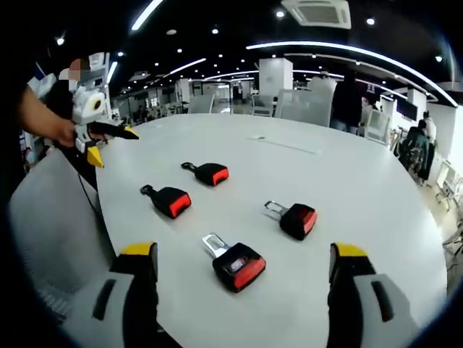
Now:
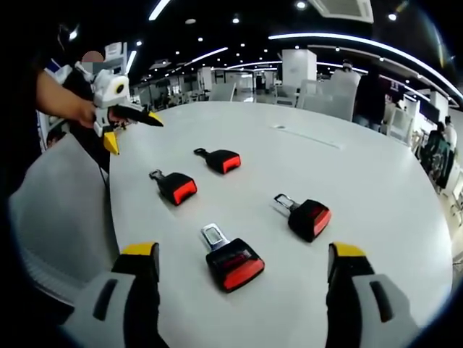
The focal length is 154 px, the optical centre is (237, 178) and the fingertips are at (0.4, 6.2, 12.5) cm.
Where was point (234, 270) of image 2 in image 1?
[240, 270]
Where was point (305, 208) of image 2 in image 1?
[294, 211]
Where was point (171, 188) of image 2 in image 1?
[166, 202]
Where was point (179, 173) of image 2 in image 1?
[171, 187]
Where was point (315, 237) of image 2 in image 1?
[305, 235]
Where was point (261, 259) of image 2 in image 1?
[262, 258]
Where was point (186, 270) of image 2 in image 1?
[194, 277]
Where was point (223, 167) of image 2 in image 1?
[213, 179]
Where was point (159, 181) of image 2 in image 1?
[152, 196]
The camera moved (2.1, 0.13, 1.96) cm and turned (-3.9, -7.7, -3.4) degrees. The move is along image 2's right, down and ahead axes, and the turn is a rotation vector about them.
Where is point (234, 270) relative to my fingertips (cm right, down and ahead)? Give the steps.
Match in image 1: (240, 270)
Lens distortion: large, but it has little effect on this depth
With the camera's turn undone = (240, 270) rotated by (3.9, 7.7, 3.4) degrees = (255, 258)
Disparity in x = 255 - 234 = 21 px
Pixels from centre = 255 - 237 = 18 px
Depth = (focal length × move right - pixels from centre × move ahead) / disparity = (154 × 2.1 - 18 × 1.96) / 21 = (323.4 - 35.28) / 21 = 288.12 / 21 = 13.7 cm
Right of the camera ≈ -0.3 cm
Down from the camera ≈ 9.3 cm
From the fingertips = (right, down, depth) - fingertips = (-0.3, 9.3, 13.7) - (0.4, 6.2, 12.5) = (-0.7, 3.1, 1.2) cm
If I closed now, would that point be between the fingertips? no
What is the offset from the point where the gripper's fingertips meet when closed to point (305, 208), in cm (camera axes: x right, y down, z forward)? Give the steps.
Match in image 1: (294, 211)
Lens distortion: too large to triangulate
Depth ≈ 18.8 cm
Right of the camera ≈ 9.2 cm
Down from the camera ≈ 4.0 cm
From the fingertips = (right, down, depth) - fingertips = (9.2, 4.0, 18.8) - (0.4, 6.2, 12.5) = (8.8, -2.2, 6.3) cm
If I closed now, would that point be between the fingertips? no
